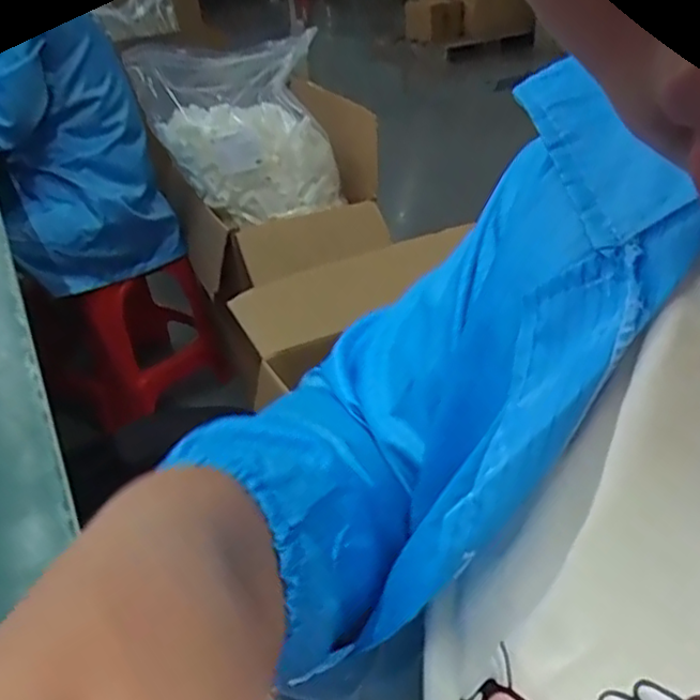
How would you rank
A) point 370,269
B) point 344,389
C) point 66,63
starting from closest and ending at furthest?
point 344,389, point 66,63, point 370,269

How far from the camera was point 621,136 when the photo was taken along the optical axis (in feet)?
0.692

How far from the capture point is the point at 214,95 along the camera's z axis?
1361 millimetres

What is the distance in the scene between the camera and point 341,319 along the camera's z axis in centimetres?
132.3

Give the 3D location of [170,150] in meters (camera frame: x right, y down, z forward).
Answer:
(-0.373, -0.415, 1.421)

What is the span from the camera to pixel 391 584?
27.9 centimetres

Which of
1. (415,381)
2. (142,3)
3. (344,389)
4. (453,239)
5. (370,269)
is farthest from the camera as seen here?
(142,3)

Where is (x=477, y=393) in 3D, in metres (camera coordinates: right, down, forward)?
(0.052, 0.017, 0.275)

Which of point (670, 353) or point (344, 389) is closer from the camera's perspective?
point (670, 353)

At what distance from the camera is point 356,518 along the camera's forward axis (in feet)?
0.890

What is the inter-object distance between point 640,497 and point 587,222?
83 millimetres

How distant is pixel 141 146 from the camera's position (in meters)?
1.400

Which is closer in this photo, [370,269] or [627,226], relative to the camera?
[627,226]

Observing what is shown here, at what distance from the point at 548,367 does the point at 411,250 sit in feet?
4.133

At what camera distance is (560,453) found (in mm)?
214

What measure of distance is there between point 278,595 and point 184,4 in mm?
2739

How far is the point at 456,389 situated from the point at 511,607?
0.097 metres

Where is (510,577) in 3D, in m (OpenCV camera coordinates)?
(0.053, 0.075, 0.226)

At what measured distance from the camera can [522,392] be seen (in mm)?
222

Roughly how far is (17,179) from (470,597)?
1.269 metres

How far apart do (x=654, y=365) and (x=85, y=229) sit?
134.5 cm

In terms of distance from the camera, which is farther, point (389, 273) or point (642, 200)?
point (389, 273)

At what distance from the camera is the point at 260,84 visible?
131.9cm
